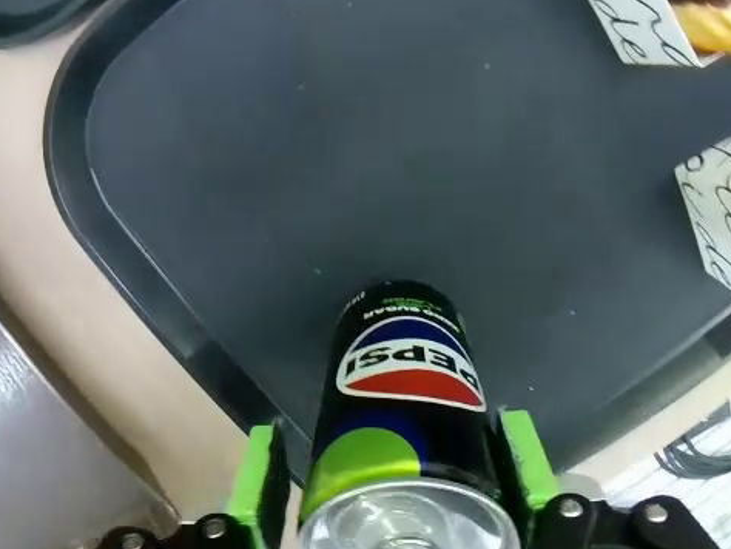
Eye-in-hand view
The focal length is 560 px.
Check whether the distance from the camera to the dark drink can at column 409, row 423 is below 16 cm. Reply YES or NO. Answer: YES
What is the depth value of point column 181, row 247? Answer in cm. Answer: Point column 181, row 247 has a depth from the camera of 21.3 cm.
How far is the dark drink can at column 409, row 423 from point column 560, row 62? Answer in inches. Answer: The actual distance between the dark drink can at column 409, row 423 and point column 560, row 62 is close to 5.8 in.
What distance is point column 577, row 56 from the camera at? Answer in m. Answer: The estimated depth of point column 577, row 56 from the camera is 0.189 m.
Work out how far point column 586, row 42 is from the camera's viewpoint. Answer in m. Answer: Relative to the camera, point column 586, row 42 sits at a depth of 0.187 m.
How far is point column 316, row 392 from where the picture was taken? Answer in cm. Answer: The z-distance from the camera to point column 316, row 392 is 23.7 cm.
